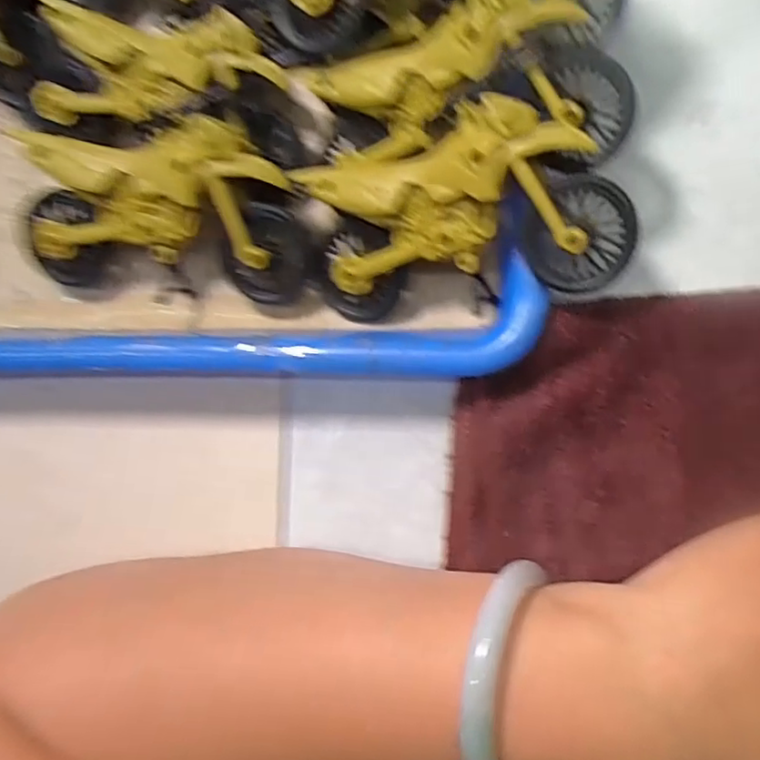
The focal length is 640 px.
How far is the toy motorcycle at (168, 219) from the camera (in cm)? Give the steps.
Opposite edges: (28, 217), (310, 244)
Actual size ≈ 11.0 cm
Size in pixels = √((310 − 28)² + (244 − 217)²) = 283 px
Distance = focal length × actual size ÷ size in pixels = 640 × 11.0 ÷ 283 = 24.9 cm
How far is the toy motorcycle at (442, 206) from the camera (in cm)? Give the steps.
Opposite edges: (319, 284), (629, 197)
Actual size ≈ 11.1 cm
Size in pixels = √((629 − 319)² + (284 − 197)²) = 322 px
Distance = focal length × actual size ÷ size in pixels = 640 × 11.1 ÷ 322 = 22.1 cm
